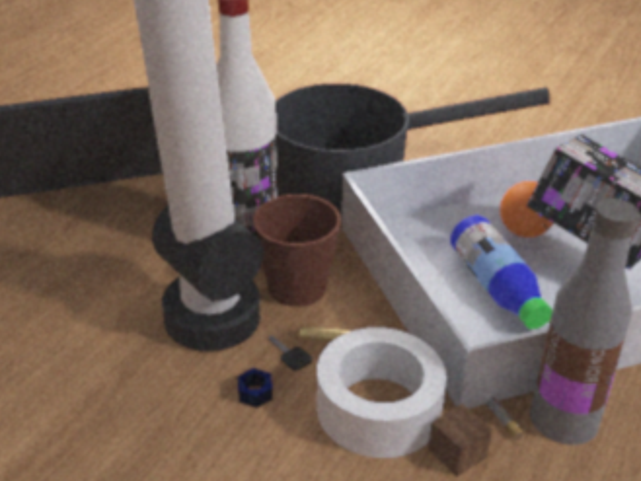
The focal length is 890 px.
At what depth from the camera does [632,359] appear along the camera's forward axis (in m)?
0.875

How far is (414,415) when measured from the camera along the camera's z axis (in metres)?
0.760

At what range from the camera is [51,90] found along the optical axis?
1.321 m

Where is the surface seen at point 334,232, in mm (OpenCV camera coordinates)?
(13, -8, 891)

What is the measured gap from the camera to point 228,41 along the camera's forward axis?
2.805 feet

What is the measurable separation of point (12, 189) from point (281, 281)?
392mm

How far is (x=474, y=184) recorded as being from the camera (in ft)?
3.545

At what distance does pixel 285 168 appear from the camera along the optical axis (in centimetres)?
105.4

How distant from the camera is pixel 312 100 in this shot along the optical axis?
1.148m

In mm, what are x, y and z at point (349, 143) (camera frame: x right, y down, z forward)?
(38, -129, 1189)

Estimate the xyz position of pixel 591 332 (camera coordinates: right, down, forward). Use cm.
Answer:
(21.3, 7.2, 72.1)

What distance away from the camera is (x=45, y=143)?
1.005 metres

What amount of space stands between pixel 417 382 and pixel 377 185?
281 mm

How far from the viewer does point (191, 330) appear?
864mm
